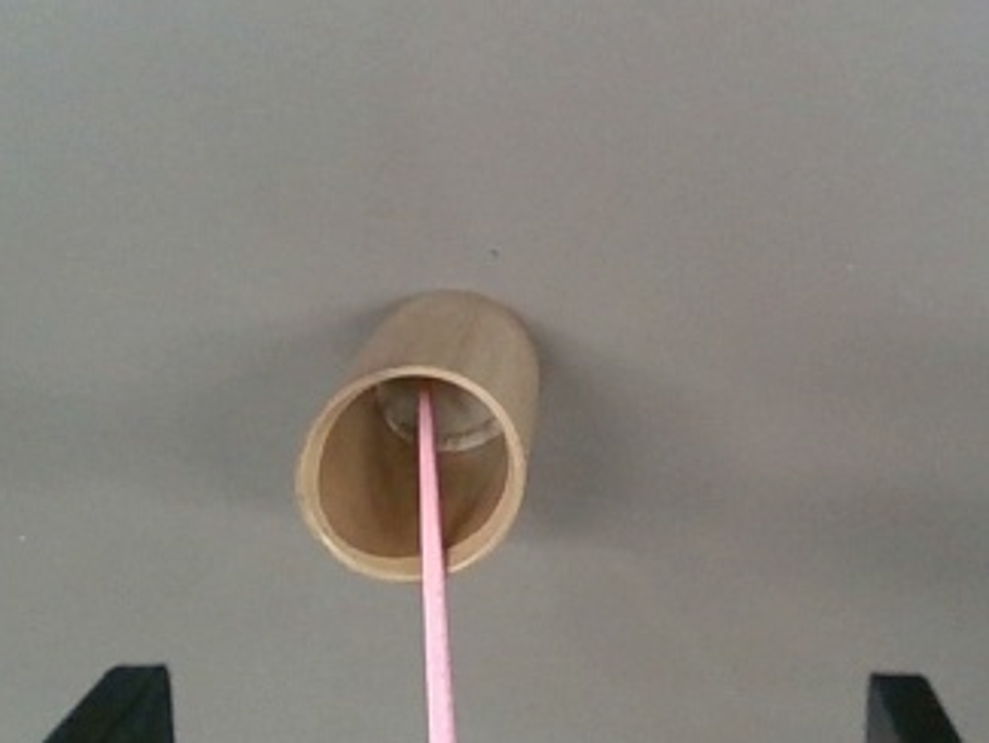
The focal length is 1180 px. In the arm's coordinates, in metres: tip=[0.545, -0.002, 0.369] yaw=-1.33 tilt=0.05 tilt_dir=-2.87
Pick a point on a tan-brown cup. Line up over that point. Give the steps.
Tan-brown cup: at (457, 345)
Where the gripper would land: (575, 266)
Offset right in the image ≈ -0.043 m
Offset up in the image ≈ -0.015 m
Image right, in the arm's axes = (cos(yaw), sin(yaw)) = (cos(-1.33), sin(-1.33)) = (0.238, -0.971)
Image up, in the arm's axes = (-sin(yaw), cos(yaw)) = (0.971, 0.238)
Move = offset right × image right + offset up × image up = -0.043 × (0.238, -0.971) + (-0.015) × (0.971, 0.238) = (-0.025, 0.038) m
Target = tip + move = (0.545, -0.002) + (-0.025, 0.038) = (0.520, 0.036) m
Distance to move = √((-0.025)² + 0.038²) = 0.045 m
Lined up already (within 0.02 m)? 0.045 ≥ 0.02, so no
